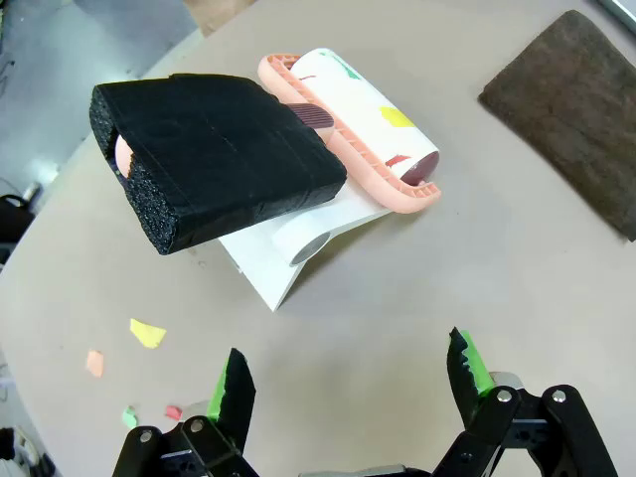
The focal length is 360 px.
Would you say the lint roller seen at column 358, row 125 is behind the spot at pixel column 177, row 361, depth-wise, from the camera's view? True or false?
false
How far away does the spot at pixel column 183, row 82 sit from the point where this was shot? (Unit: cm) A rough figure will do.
13 cm
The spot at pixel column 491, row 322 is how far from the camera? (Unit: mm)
225 mm
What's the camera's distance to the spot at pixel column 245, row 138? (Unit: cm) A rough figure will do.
13 cm
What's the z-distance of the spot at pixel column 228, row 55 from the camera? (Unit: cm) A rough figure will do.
28 cm
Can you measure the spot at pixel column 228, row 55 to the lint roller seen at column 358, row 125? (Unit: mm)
182 mm
